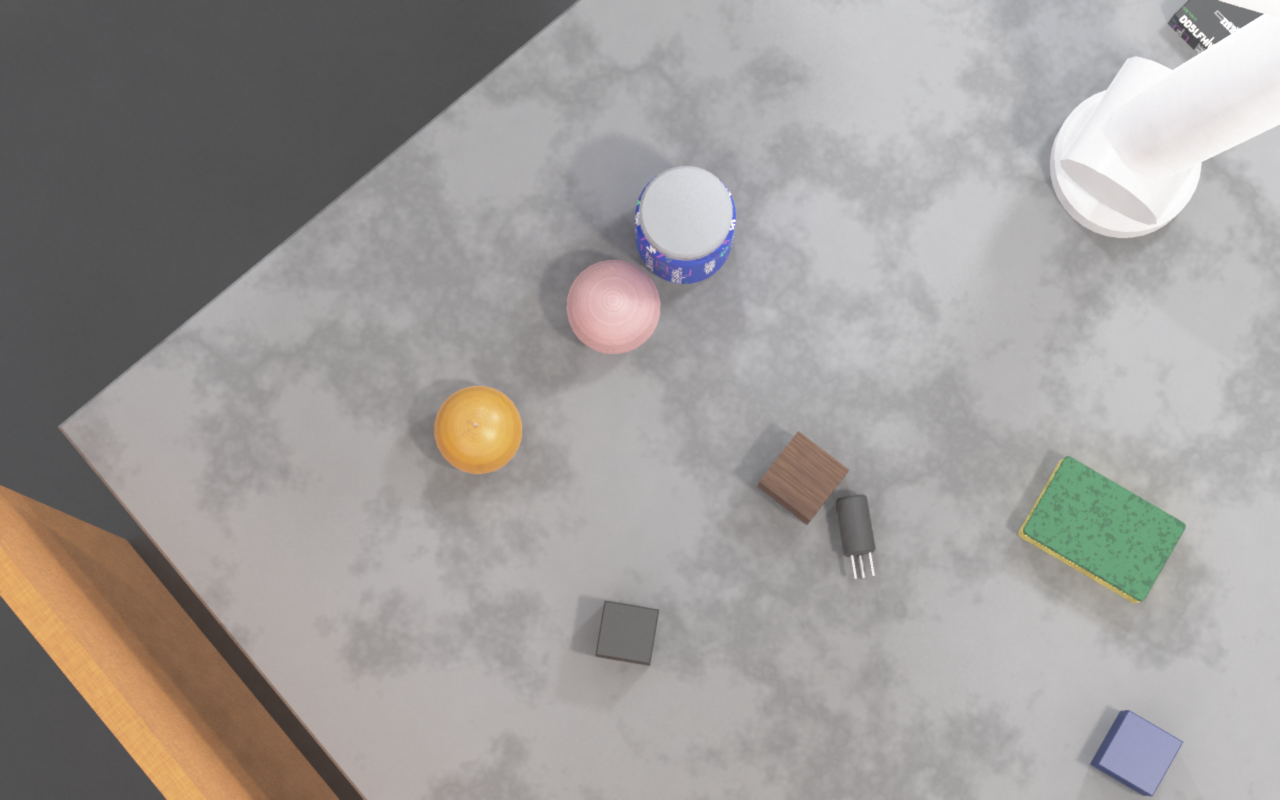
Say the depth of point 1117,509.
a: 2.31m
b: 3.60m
a: 2.31m
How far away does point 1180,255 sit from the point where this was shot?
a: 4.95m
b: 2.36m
b: 2.36m
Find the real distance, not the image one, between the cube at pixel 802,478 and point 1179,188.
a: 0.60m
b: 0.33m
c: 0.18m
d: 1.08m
b: 0.33m
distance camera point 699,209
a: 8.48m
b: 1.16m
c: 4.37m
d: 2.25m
d: 2.25m
